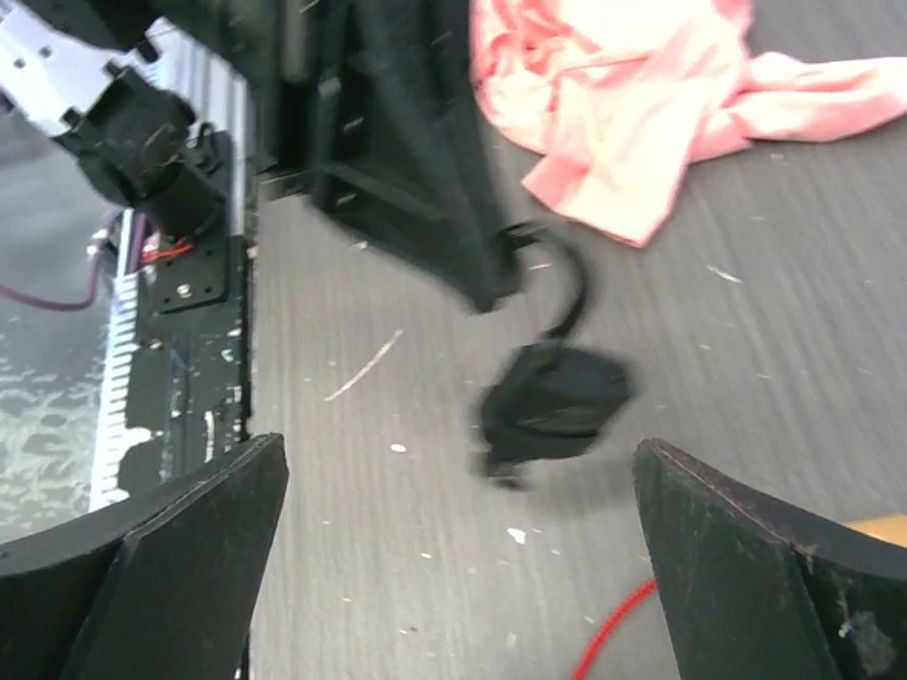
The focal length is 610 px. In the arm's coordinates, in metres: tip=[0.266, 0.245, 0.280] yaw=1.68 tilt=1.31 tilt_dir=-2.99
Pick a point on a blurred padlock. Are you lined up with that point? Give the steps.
Blurred padlock: at (556, 404)
Spot straight below the gripper: (531, 578)
Error right in the image ≈ 0.023 m
Error up in the image ≈ 0.046 m
Image right, in the arm's axes = (cos(yaw), sin(yaw)) = (cos(1.68), sin(1.68)) = (-0.109, 0.994)
Image up, in the arm's axes = (-sin(yaw), cos(yaw)) = (-0.994, -0.109)
Move = error right × image right + error up × image up = 0.023 × (-0.109, 0.994) + 0.046 × (-0.994, -0.109) = (-0.048, 0.018) m
Target = tip + move = (0.266, 0.245) + (-0.048, 0.018) = (0.218, 0.263) m
Length of the move = √((-0.048)² + 0.018²) = 0.051 m
Lined up (within 0.02 m)? 0.051 ≥ 0.02, so no
